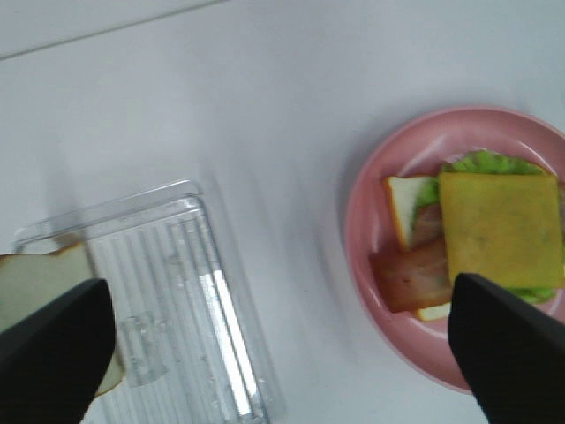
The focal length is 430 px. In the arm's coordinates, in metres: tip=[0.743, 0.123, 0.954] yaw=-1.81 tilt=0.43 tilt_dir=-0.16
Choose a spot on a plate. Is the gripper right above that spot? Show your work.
Plate: pixel (362, 222)
Going straight down, the gripper lands at: (284, 250)
Offset right in the picture ~ 0.060 m
Offset up in the picture ~ 0.024 m
Picture right, in the arm's axes = (cos(yaw), sin(yaw)) = (cos(-1.81), sin(-1.81)) = (-0.237, -0.972)
Picture up, in the arm's axes = (-sin(yaw), cos(yaw)) = (0.972, -0.237)
Move = offset right * picture right + offset up * picture up = 0.060 * (-0.237, -0.972) + 0.024 * (0.972, -0.237) = (0.009, -0.064) m
Goal = tip + move = (0.743, 0.123) + (0.009, -0.064) = (0.752, 0.059) m
Length of the move = sqrt(0.009**2 + (-0.064)**2) = 0.065 m
Lined up (within 0.02 m)? 0.065 >= 0.02, so no
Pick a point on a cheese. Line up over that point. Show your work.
Cheese: pixel (499, 225)
Going straight down, the gripper lands at: (284, 250)
Offset right in the picture ~ 0.150 m
Offset up in the picture ~ 0.023 m
Picture right, in the arm's axes = (cos(yaw), sin(yaw)) = (cos(-1.81), sin(-1.81)) = (-0.237, -0.972)
Picture up, in the arm's axes = (-sin(yaw), cos(yaw)) = (0.972, -0.237)
Move = offset right * picture right + offset up * picture up = 0.150 * (-0.237, -0.972) + 0.023 * (0.972, -0.237) = (-0.013, -0.151) m
Goal = tip + move = (0.743, 0.123) + (-0.013, -0.151) = (0.730, -0.028) m
Length of the move = sqrt((-0.013)**2 + (-0.151)**2) = 0.152 m
Lined up before the move (within 0.02 m)? 0.152 >= 0.02, so no
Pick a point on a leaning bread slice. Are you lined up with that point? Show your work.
Leaning bread slice: pixel (35, 283)
Going straight down, the gripper lands at: (284, 250)
Offset right in the picture ~ -0.169 m
Offset up in the picture ~ -0.022 m
Picture right, in the arm's axes = (cos(yaw), sin(yaw)) = (cos(-1.81), sin(-1.81)) = (-0.237, -0.972)
Picture up, in the arm's axes = (-sin(yaw), cos(yaw)) = (0.972, -0.237)
Move = offset right * picture right + offset up * picture up = -0.169 * (-0.237, -0.972) + (-0.022) * (0.972, -0.237) = (0.019, 0.169) m
Goal = tip + move = (0.743, 0.123) + (0.019, 0.169) = (0.762, 0.292) m
Length of the move = sqrt(0.019**2 + 0.169**2) = 0.170 m
Lined up (within 0.02 m)? 0.170 >= 0.02, so no
